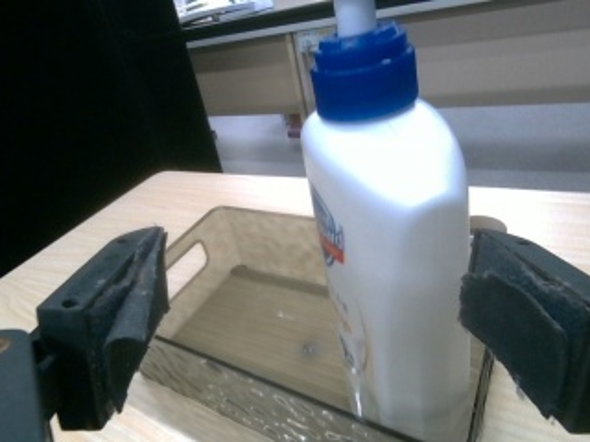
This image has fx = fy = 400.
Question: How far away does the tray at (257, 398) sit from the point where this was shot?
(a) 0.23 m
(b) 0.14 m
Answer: a

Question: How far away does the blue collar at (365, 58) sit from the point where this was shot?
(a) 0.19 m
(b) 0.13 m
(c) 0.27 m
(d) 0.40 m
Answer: b

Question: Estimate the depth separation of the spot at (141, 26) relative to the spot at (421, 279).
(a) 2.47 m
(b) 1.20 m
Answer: b

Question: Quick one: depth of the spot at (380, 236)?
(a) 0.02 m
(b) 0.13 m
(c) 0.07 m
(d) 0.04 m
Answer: b

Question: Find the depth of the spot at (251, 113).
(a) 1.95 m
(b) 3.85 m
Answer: a

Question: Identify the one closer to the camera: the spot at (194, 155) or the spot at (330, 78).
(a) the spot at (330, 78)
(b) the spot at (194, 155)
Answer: a

